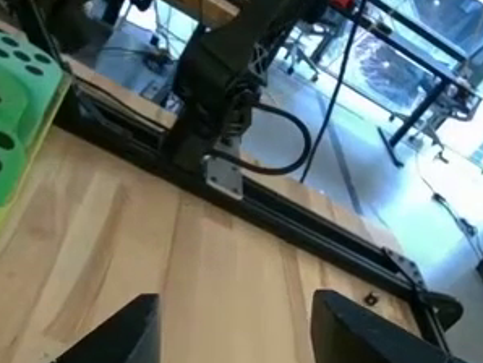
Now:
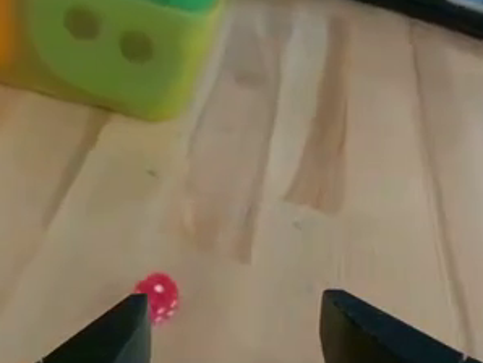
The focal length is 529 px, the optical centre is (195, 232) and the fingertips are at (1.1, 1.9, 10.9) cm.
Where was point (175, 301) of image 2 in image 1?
out of view
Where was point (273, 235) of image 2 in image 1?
[26, 361]
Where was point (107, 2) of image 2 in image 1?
out of view
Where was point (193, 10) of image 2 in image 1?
out of view
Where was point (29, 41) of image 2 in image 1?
out of view
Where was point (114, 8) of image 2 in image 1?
out of view
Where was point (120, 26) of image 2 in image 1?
out of view
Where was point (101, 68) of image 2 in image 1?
out of view
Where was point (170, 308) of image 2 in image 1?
out of view
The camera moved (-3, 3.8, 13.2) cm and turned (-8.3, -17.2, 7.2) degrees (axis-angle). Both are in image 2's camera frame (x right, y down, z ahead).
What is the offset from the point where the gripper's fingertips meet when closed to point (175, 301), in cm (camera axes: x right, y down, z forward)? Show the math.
Same point in image 1: out of view, so can't triangulate
Depth: about 20.2 cm
Right of the camera = (x - centre x) * depth / focal length = (175 - 195) * 20.2 / 529 = -0.8 cm
Down from the camera = (y - centre y) * depth / focal length = (301 - 232) * 20.2 / 529 = 2.6 cm
From the fingertips = (right, down, depth) - fingertips = (-0.8, 2.6, 20.2) - (1.1, 1.9, 10.9) = (-1.9, 0.7, 9.3) cm
Is that point where the fingertips would close? no
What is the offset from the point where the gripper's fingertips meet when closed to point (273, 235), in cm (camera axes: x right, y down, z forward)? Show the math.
Same point in image 1: (26, 361)
Lens distortion: small
Corrected for the turn = (26, 361) rotated by (8.3, 17.2, -7.2) degrees = (204, 287)
Disparity in x = 204 - 273 = -69 px
Pixels from centre = 204 - 195 = 9 px
Depth = (focal length * move right - pixels from centre * move ahead) / disparity = (529 * (-3) - 9 * 13.2) / (-69) = (-1587 - 118.8) / (-69) = -1705.8 / (-69) = 24.7 cm
Right of the camera = (x - centre x) * depth / focal length = (273 - 195) * 24.7 / 529 = 3.6 cm
Down from the camera = (y - centre y) * depth / focal length = (235 - 232) * 24.7 / 529 = 0.1 cm
From the fingertips = (right, down, depth) - fingertips = (3.6, 0.1, 24.7) - (1.1, 1.9, 10.9) = (2.5, -1.8, 13.8) cm
Is that point where the fingertips would close? no
